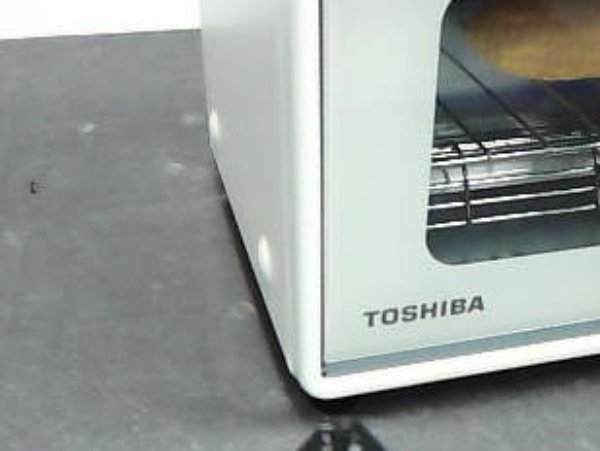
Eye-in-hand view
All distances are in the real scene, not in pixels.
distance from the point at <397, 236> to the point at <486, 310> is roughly 45mm
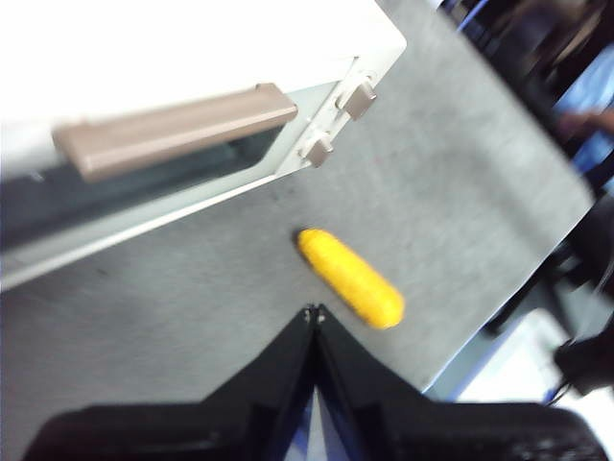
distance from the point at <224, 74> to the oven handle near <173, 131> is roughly 49mm
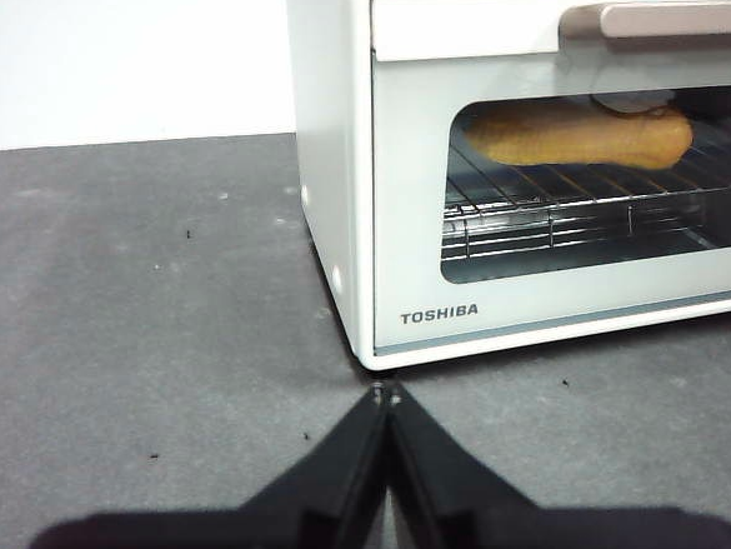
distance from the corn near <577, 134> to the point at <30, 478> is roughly 332mm
